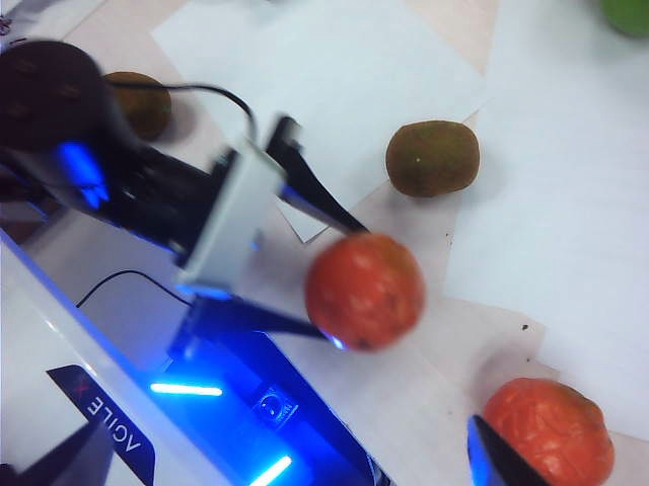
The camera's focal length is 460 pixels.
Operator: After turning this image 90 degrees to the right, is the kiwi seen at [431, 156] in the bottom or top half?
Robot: bottom
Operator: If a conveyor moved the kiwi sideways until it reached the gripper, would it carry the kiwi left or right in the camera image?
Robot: left
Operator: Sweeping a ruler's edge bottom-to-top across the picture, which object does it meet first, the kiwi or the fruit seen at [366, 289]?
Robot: the fruit
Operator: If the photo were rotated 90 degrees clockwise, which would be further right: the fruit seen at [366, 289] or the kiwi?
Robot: the kiwi
